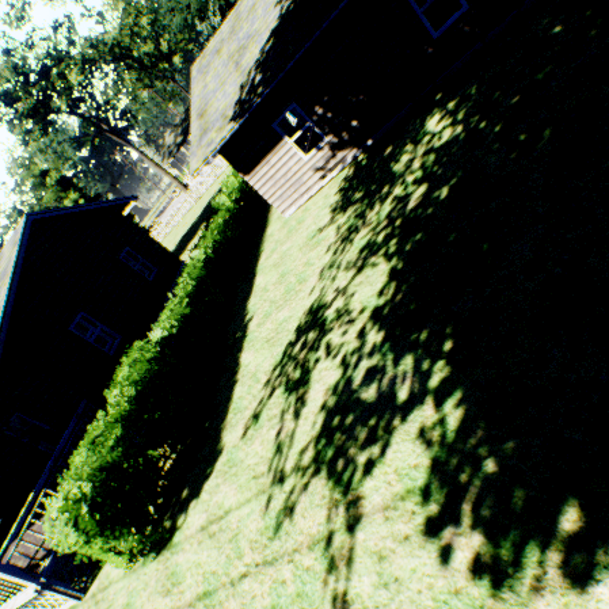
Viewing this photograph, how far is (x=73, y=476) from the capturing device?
8.75 m

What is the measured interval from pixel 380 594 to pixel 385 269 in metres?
5.89

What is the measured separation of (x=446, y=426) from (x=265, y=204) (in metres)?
17.4

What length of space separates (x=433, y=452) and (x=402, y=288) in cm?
351

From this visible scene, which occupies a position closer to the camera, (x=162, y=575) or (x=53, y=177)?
(x=162, y=575)

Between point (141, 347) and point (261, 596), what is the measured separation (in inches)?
272

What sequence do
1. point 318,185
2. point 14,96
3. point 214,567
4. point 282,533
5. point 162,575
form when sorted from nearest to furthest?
point 282,533, point 214,567, point 162,575, point 318,185, point 14,96

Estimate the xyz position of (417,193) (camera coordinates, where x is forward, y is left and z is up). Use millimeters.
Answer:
(10031, -2532, 2454)

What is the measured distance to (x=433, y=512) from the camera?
472cm

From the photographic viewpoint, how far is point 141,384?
33.0 feet

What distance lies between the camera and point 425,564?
4400mm

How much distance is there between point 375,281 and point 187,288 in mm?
6970

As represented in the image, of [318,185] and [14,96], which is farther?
[14,96]

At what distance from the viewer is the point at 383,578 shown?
4633mm

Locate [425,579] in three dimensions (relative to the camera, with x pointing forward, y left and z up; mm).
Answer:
(4298, -1249, -2858)

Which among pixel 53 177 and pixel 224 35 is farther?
pixel 53 177

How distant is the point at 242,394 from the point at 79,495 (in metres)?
3.87

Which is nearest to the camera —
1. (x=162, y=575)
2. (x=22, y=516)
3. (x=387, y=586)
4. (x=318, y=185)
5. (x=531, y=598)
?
(x=531, y=598)

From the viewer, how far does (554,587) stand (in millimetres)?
3506

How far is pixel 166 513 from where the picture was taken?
9189 mm

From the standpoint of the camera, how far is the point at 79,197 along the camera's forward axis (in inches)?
2026

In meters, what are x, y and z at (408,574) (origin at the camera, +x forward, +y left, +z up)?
(4.46, -1.12, -2.90)

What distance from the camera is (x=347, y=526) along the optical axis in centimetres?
544
